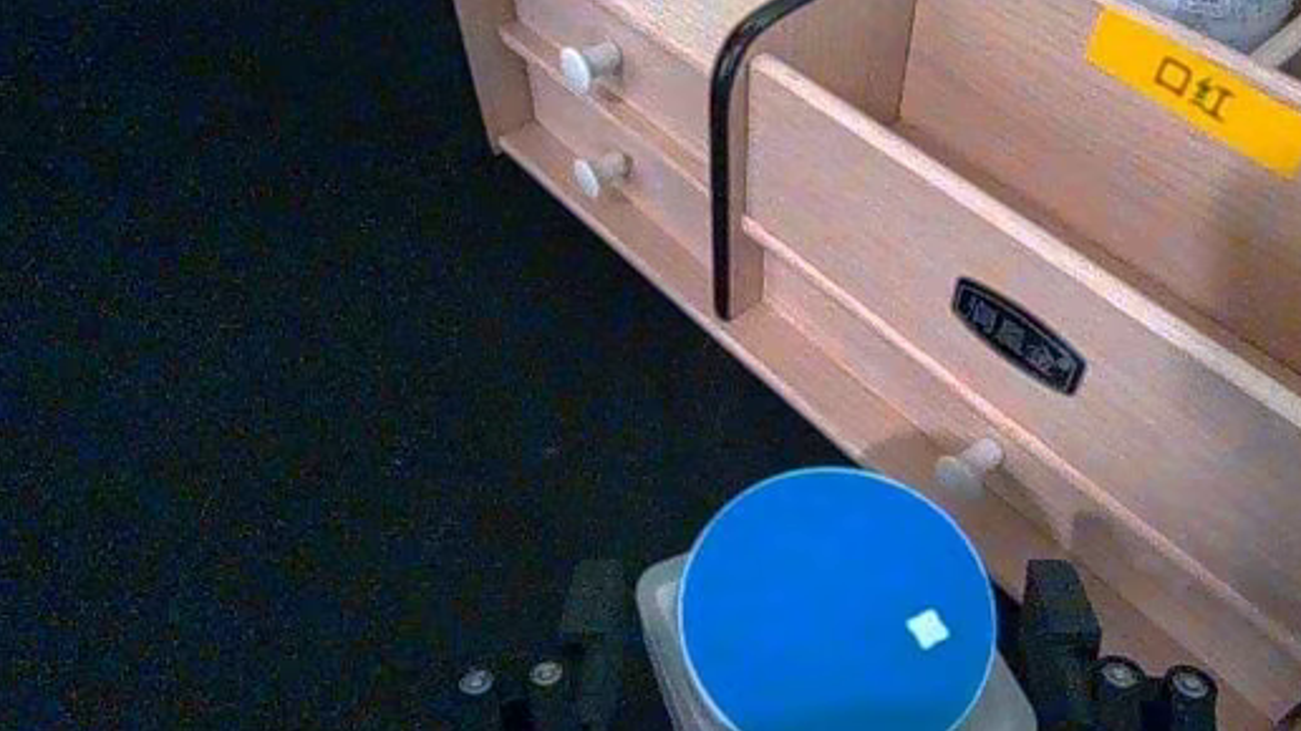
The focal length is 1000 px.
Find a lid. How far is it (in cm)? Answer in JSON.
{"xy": [838, 611], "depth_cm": 16.5}
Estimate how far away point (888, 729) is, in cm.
15.2
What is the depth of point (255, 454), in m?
0.25
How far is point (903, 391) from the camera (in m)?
0.24
